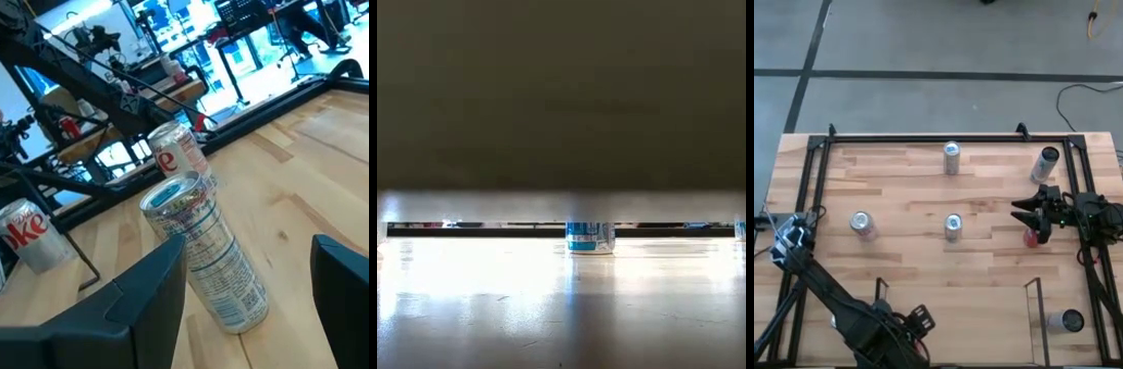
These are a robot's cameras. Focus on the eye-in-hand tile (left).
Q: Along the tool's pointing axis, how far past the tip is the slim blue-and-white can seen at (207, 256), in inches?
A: 5.2in
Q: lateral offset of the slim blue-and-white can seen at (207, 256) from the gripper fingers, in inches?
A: 0.9in to the left
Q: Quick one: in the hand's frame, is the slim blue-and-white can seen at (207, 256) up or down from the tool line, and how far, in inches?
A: 3.0in down
